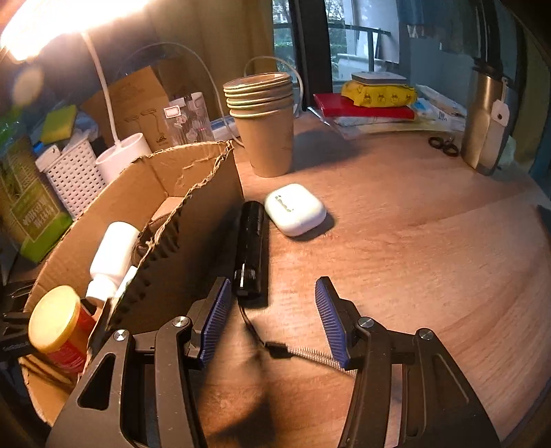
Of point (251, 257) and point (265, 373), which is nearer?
point (265, 373)

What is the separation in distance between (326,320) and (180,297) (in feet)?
0.302

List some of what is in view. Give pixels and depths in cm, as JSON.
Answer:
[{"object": "black cylindrical flashlight", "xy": [250, 248], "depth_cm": 15.7}, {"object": "white rounded plastic earbud case", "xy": [295, 209], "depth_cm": 17.3}]

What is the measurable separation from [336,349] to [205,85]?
42.6 cm

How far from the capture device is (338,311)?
8.5cm

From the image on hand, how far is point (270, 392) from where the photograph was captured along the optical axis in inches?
3.89

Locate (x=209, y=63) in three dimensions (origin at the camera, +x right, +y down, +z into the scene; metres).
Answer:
(-0.114, -0.297, 0.295)

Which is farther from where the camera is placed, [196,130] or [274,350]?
[196,130]

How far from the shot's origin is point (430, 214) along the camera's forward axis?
17.0 centimetres

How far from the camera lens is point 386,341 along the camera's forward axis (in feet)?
0.204

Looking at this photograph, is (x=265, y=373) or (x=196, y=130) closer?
(x=265, y=373)

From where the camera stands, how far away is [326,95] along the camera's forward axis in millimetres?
351

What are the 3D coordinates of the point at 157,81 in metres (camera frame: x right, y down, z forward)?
(-0.158, -0.197, 0.210)

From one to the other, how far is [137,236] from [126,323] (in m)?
0.106

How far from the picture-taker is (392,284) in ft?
0.440

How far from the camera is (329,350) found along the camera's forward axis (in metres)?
0.112

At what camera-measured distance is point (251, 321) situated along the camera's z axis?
0.134 metres
